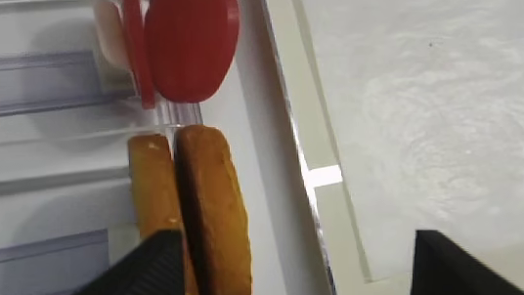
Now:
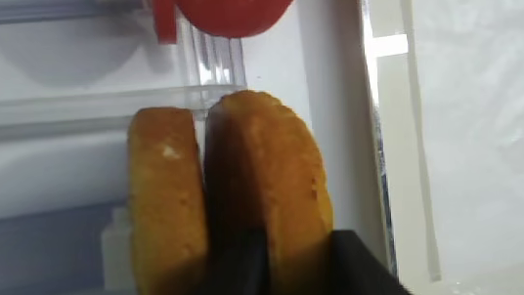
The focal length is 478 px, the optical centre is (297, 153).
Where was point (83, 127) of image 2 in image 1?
[92, 176]
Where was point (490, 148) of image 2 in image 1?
[394, 177]
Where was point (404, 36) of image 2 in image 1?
[318, 102]
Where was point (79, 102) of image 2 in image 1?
[89, 159]
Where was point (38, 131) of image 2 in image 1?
[60, 180]
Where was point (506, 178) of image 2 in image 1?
[411, 198]
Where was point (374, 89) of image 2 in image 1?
[301, 138]
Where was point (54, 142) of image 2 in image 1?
[71, 187]
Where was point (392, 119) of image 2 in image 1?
[316, 159]
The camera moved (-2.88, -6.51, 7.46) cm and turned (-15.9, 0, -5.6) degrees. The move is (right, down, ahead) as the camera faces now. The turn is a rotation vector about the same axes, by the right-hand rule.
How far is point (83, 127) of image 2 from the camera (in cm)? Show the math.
Same point in image 1: (92, 176)
Lens distortion: small
Corrected for the turn = (92, 176) rotated by (15.9, 0, 5.6) degrees = (91, 20)
Disparity in y = 20 - 127 = -107 px
Pixels from centre = 20 - 153 = -133 px
Depth = (focal length * move down - pixels from centre * move ahead) / disparity = (478 * (-6.51) - (-133) * 7.46) / (-107) = (-3111.78 - (-992.18)) / (-107) = -2119.6 / (-107) = 19.8 cm
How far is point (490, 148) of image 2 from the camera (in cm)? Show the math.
Same point in image 1: (394, 177)
Lens distortion: small
Corrected for the turn = (394, 177) rotated by (15.9, 0, 5.6) degrees = (400, 52)
Disparity in y = 52 - 148 = -96 px
Pixels from centre = 52 - 153 = -101 px
Depth = (focal length * move down - pixels from centre * move ahead) / disparity = (478 * (-6.51) - (-101) * 7.46) / (-96) = (-3111.78 - (-753.46)) / (-96) = -2358.32 / (-96) = 24.6 cm
